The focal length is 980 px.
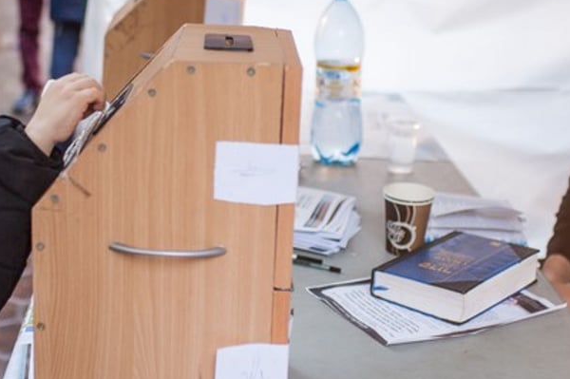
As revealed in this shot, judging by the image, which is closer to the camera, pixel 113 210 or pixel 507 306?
pixel 113 210

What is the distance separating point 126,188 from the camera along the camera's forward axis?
3.81 feet

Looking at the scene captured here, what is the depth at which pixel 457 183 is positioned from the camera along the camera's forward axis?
97.5 inches

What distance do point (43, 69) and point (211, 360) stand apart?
6.59 metres

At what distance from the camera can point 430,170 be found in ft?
8.44

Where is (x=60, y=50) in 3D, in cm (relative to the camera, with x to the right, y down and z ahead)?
(-127, -79, 543)

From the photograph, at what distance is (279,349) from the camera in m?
1.23

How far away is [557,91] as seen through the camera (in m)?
3.42

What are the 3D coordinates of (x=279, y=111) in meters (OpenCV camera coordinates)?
(-0.01, -0.09, 1.14)

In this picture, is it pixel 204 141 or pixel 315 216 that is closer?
pixel 204 141

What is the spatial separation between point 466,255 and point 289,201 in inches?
28.5

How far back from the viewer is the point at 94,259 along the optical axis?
1.18 meters

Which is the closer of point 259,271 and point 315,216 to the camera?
point 259,271

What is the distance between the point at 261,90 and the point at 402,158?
1.44 meters

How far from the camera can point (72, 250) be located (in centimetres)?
117

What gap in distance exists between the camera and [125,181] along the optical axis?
1.16 meters

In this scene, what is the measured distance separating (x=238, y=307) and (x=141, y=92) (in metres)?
0.29

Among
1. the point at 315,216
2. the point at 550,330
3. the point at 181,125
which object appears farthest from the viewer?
the point at 315,216

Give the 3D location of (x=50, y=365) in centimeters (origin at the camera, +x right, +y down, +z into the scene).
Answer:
(-29, 22, 121)

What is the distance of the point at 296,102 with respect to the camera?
3.79 feet

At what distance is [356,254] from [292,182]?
2.68 feet

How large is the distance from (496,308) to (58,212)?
897mm

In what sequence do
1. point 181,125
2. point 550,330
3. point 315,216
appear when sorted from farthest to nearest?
point 315,216 > point 550,330 > point 181,125
